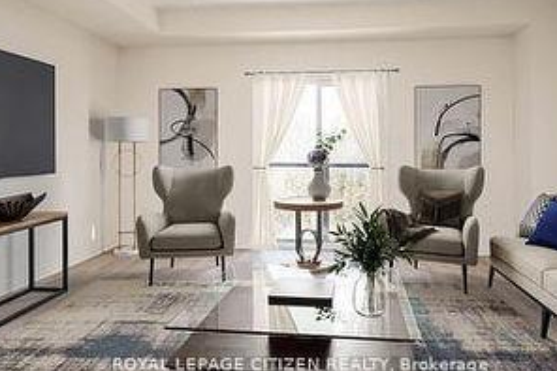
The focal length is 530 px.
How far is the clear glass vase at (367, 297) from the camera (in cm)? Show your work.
Opposite edges: (369, 274), (369, 318)
Physical size ≈ 24.3 cm
Size in pixels = 318 - 274 = 44 px
Depth = focal length · physical size / size in pixels = 530 · 24.3 / 44 = 292.7 cm
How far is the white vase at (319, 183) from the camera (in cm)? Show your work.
Opposite edges: (315, 166), (321, 201)
Physical size ≈ 34.1 cm
Size in pixels = √((321 - 315)² + (201 - 166)²) = 36 px
Depth = focal length · physical size / size in pixels = 530 · 34.1 / 36 = 502.0 cm
